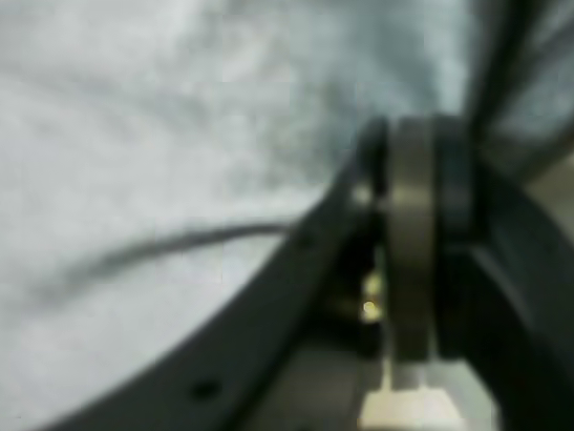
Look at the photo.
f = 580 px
(1) Tell me by how much the surface at (57, 401) is farther from the camera than the surface at (501, 33).
Solution: The gap is 6.8 centimetres.
(2) Tell me by how much the fabric seen at (14, 75) is farther from the camera than the surface at (564, 154).
Solution: The gap is 7.2 centimetres.
(3) Tell me by how much the surface at (268, 168) is farther from the camera than the surface at (493, 82).
Solution: The gap is 3.3 centimetres.
(4) Tell me by how much the surface at (179, 295) is farther from the camera than the surface at (454, 201).
Solution: The gap is 6.5 centimetres.
